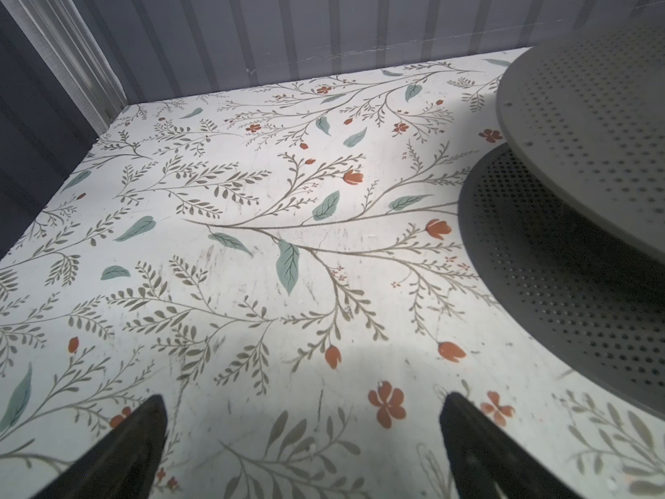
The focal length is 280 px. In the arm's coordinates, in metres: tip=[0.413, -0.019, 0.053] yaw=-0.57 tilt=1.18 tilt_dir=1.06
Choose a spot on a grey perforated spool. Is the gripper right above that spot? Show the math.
Grey perforated spool: at (626, 335)
Spot straight below the gripper: (315, 434)
Gap right in the picture ≈ 0.145 m
Gap up in the picture ≈ 0.031 m
Picture right, in the arm's axes = (cos(yaw), sin(yaw)) = (cos(-0.57), sin(-0.57)) = (0.842, -0.540)
Picture up, in the arm's axes = (-sin(yaw), cos(yaw)) = (0.540, 0.842)
Move = gap right * picture right + gap up * picture up = 0.145 * (0.842, -0.540) + 0.031 * (0.540, 0.842) = (0.139, -0.052) m
Goal = tip + move = (0.413, -0.019) + (0.139, -0.052) = (0.552, -0.071) m
Distance to move = sqrt(0.139^2 + (-0.052)^2) = 0.148 m
Lined up (within 0.02 m)? 0.148 >= 0.02, so no
